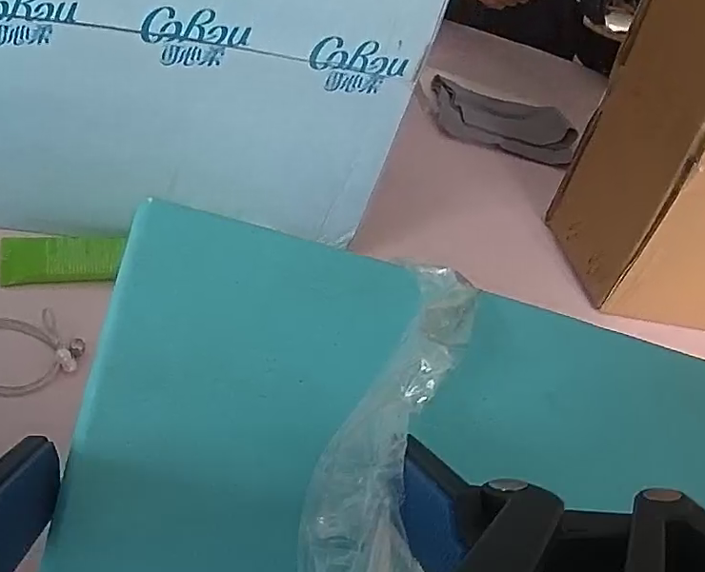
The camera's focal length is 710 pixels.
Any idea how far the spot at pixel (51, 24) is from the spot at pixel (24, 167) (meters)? 0.084 meters
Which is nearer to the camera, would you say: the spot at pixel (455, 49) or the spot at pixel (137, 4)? the spot at pixel (137, 4)
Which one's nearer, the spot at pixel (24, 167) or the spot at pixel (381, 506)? the spot at pixel (381, 506)
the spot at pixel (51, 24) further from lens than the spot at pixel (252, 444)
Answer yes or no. yes
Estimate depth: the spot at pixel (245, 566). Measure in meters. 0.130 meters
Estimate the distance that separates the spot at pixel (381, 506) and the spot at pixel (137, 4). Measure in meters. 0.267 meters
